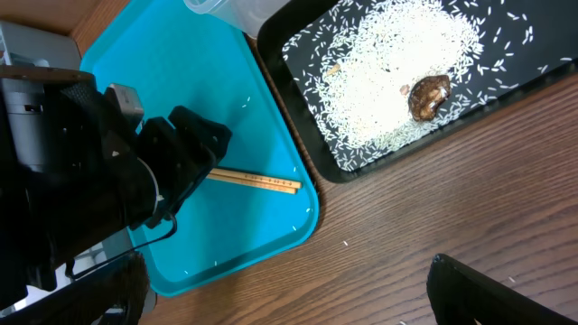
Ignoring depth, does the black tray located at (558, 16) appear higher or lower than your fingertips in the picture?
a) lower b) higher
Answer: b
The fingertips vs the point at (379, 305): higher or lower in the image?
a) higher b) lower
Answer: a
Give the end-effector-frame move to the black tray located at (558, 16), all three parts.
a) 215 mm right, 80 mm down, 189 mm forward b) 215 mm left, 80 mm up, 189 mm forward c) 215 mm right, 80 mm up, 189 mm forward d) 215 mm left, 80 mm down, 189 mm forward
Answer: c
